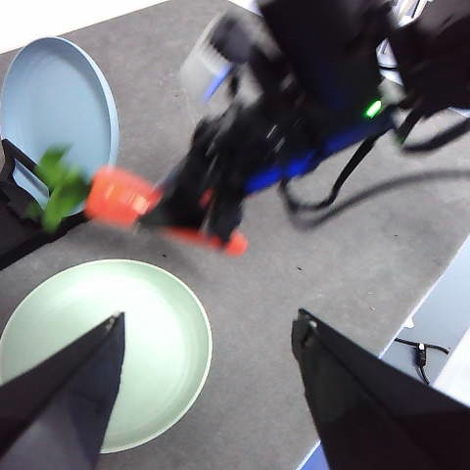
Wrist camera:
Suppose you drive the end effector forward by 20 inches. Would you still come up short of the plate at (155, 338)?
Nope
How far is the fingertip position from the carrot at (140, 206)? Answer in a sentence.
That's about 11.1 inches.
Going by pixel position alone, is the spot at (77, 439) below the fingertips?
Yep.
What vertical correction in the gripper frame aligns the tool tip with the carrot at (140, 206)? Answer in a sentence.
Move the gripper 1.6 inches down.
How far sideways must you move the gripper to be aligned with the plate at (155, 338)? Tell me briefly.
2.3 inches to the left, approximately.
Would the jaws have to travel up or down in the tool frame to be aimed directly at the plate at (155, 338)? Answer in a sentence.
You'd move down.
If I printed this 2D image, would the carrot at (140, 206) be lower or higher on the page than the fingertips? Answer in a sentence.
In the 2D image, the carrot at (140, 206) appears higher than the fingertips.
